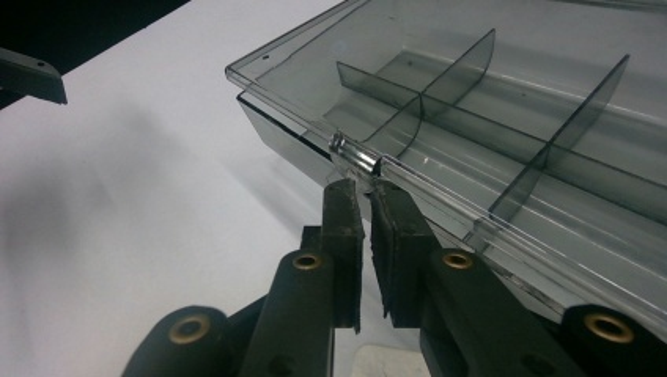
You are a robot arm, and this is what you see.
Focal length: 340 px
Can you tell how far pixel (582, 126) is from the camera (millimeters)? About 141 mm.
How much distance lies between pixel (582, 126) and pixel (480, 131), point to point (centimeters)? About 4.0 cm.
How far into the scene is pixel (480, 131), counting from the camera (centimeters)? About 15.0 cm.
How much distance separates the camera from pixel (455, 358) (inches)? About 2.3 in.
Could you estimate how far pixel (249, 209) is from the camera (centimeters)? About 17.9 cm.
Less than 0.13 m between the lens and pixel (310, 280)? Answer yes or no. Yes.
